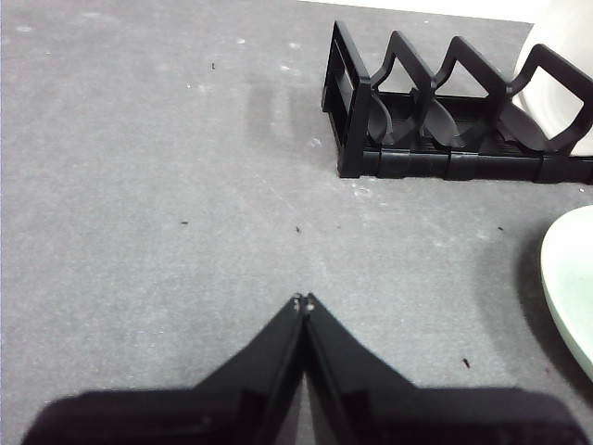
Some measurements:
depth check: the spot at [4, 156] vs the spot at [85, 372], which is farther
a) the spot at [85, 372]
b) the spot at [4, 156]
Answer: b
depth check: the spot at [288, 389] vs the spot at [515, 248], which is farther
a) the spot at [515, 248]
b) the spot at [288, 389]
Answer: a
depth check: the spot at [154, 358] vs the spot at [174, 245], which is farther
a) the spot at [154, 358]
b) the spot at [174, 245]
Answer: b
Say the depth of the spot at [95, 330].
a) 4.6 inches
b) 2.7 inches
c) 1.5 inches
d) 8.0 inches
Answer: d
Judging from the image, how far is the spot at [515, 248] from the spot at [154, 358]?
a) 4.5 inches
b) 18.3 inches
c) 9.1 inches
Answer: c
